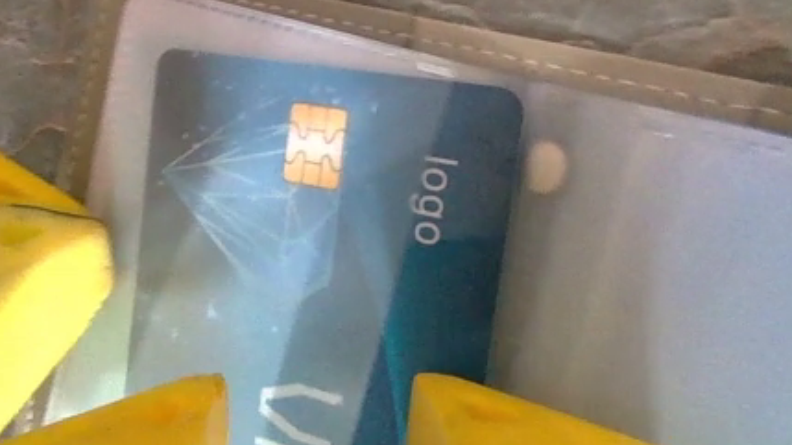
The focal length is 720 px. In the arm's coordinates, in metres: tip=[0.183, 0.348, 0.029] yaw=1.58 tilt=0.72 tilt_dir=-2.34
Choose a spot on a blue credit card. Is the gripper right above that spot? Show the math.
Blue credit card: pixel (333, 237)
Where the gripper would land: (353, 393)
Error right in the image ≈ -0.004 m
Error up in the image ≈ 0.021 m
Image right, in the arm's axes = (cos(yaw), sin(yaw)) = (cos(1.58), sin(1.58)) = (-0.009, 1.000)
Image up, in the arm's axes = (-sin(yaw), cos(yaw)) = (-1.000, -0.009)
Move = error right * image right + error up * image up = -0.004 * (-0.009, 1.000) + 0.021 * (-1.000, -0.009) = (-0.021, -0.004) m
Goal = tip + move = (0.183, 0.348) + (-0.021, -0.004) = (0.162, 0.344) m
Distance to move = sqrt((-0.021)^2 + (-0.004)^2) = 0.021 m
Lined up (within 0.02 m)? 0.021 >= 0.02, so no
